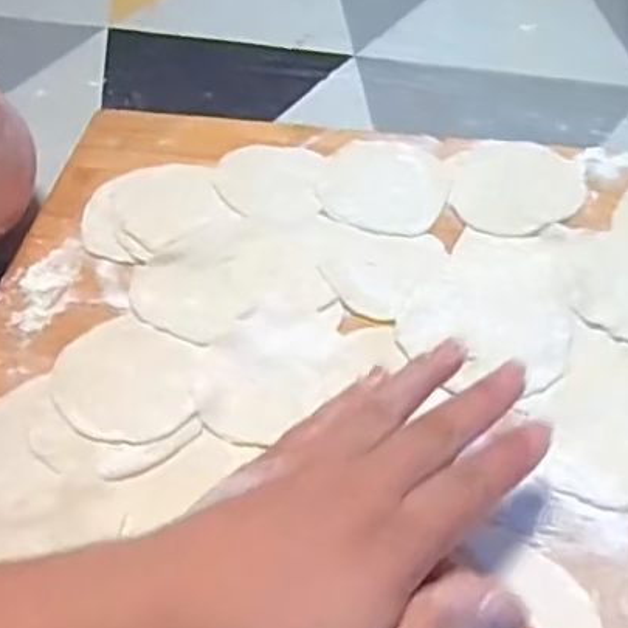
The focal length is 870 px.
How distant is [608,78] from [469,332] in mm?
243

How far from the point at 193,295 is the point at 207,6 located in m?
0.284

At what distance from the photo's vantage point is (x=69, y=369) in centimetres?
41.0

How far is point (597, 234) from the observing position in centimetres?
43.9

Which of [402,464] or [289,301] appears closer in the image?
[402,464]

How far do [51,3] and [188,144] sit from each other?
0.294 m

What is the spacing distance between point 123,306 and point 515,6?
1.191ft

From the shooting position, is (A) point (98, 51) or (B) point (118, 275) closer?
(B) point (118, 275)

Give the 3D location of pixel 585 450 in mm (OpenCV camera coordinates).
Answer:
(111, 55, 369)

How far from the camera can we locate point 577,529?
1.158 ft

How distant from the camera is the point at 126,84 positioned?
0.575m

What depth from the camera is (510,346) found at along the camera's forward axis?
40.0 cm

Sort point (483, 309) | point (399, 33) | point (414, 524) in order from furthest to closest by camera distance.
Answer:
1. point (399, 33)
2. point (483, 309)
3. point (414, 524)

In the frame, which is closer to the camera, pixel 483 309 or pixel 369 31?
pixel 483 309

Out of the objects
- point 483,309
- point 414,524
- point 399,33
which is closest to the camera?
point 414,524

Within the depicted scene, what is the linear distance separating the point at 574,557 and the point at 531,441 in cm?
5.2

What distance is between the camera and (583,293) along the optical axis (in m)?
0.414

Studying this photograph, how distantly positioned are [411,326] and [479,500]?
11.6 centimetres

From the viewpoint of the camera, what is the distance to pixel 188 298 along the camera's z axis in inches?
16.88

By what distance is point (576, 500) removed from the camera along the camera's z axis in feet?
1.180

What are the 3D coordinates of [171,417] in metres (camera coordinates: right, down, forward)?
(-0.063, 0.045, 0.383)

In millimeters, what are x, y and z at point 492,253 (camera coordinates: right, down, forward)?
(88, -30, 435)

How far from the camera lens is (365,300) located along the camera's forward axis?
422mm
